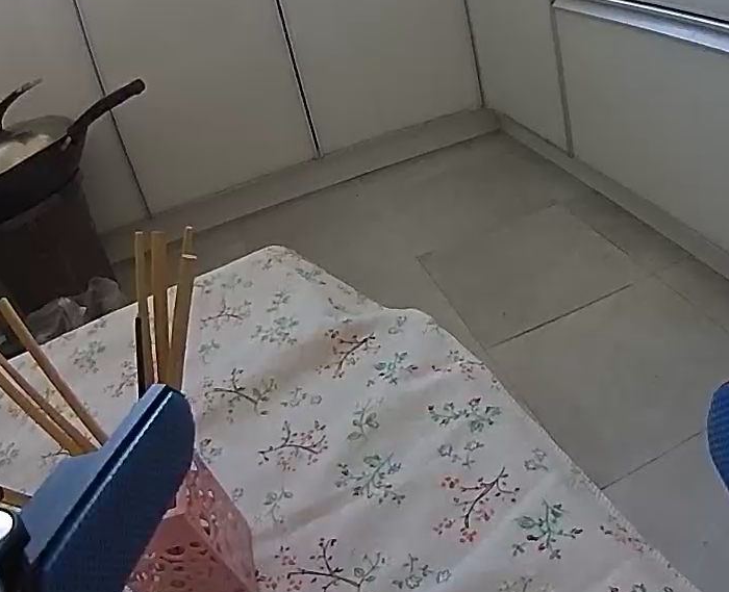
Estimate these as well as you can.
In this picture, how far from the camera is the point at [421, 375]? about 50.8cm
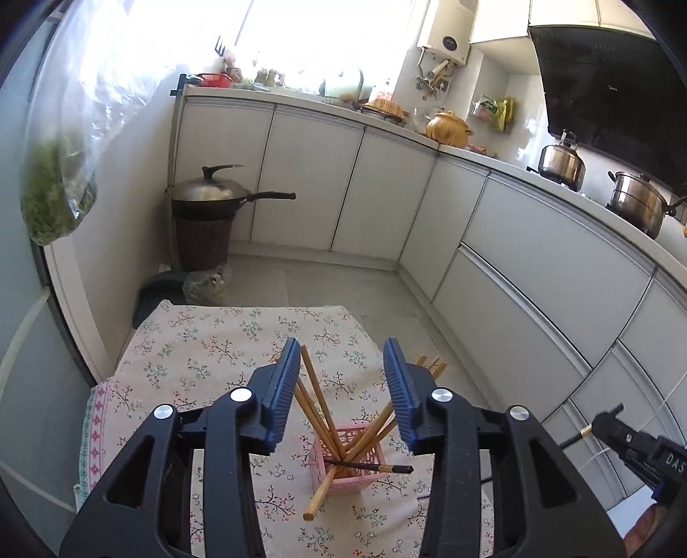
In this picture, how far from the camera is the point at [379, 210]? about 129.0cm
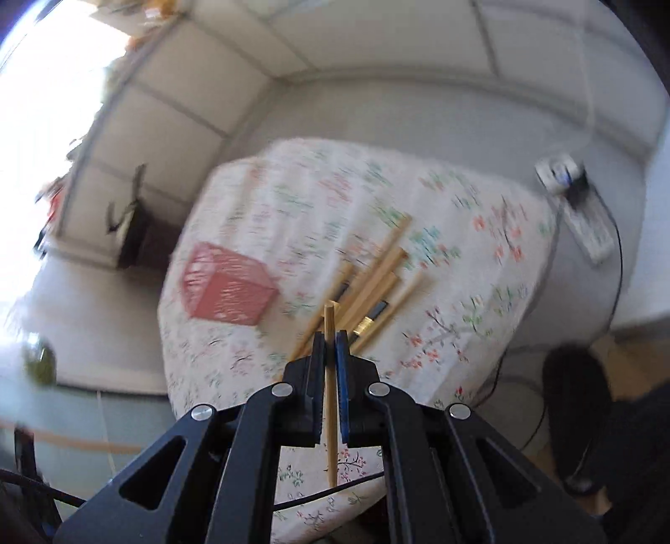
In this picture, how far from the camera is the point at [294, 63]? about 82.1cm
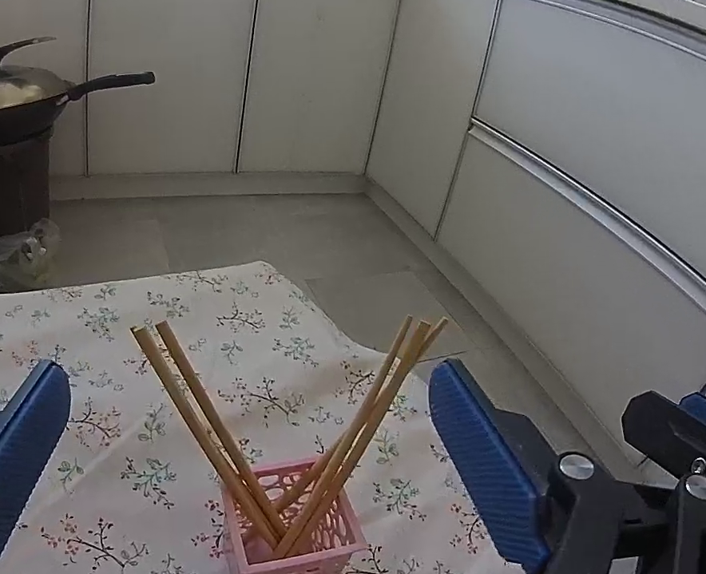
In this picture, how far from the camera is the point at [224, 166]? about 127.8cm
